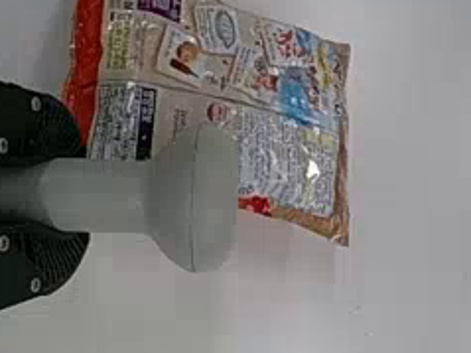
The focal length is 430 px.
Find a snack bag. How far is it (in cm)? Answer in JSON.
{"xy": [184, 62], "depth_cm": 27.4}
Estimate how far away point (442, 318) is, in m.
0.426
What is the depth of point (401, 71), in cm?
42.8
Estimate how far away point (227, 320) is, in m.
0.325
